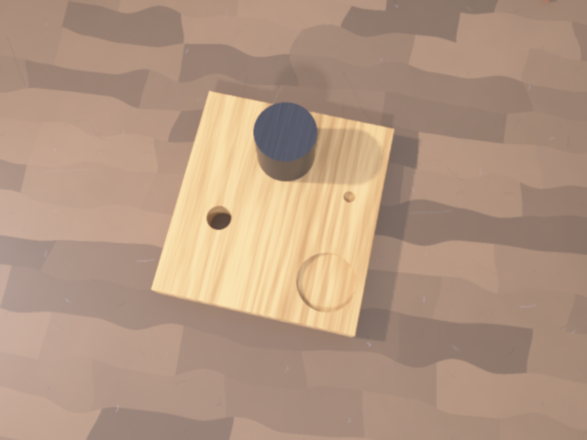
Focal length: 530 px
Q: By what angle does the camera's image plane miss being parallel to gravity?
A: Approx. 75 degrees
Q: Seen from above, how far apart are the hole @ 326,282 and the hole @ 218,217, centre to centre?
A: Approx. 83 millimeters
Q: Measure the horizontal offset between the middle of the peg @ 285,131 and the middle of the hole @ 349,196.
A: Approx. 53 millimeters
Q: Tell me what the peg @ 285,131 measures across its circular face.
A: Approx. 40 millimeters
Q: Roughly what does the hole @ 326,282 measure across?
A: Approx. 39 millimeters
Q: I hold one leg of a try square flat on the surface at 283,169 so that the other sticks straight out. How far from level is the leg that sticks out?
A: Approx. 0 degrees
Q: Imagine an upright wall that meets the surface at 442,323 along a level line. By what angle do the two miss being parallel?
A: Approx. 90 degrees
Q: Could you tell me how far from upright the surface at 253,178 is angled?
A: Approx. 90 degrees
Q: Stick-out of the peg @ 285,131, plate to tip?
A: Approx. 38 millimeters
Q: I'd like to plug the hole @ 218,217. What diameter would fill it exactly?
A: Approx. 17 millimeters
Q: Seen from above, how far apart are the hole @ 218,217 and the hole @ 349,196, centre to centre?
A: Approx. 88 millimeters
